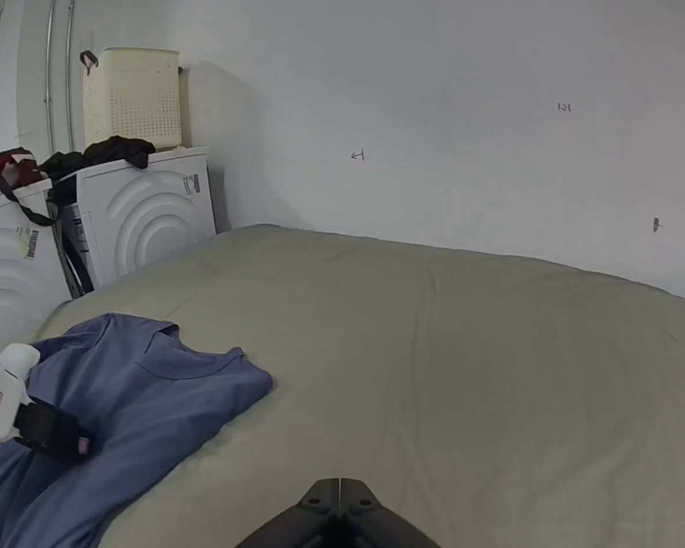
Q: Taking depth into account, what's the distance between the spot at pixel (378, 212) and the spot at pixel (469, 256), in centimetres? Reply in plain English.
A: My estimate is 37.7cm.
Q: I want to know how far the spot at pixel (369, 146) is from the spot at pixel (427, 196). [centimetres] Reply in plain English.
A: About 24.5cm.
Q: Tell me how far into the scene the spot at pixel (369, 146) sits, measured from the camera. [centimetres] Reply in plain English.
A: Roughly 104.8cm.
Q: In this photo, does the spot at pixel (469, 256) lie less than 200cm from the point the shot was taken from? True or false?
A: true
Q: Depth of the spot at pixel (386, 137) from the viewer, in centimetres? Reply in plain English.
A: I'd say 101.3cm.
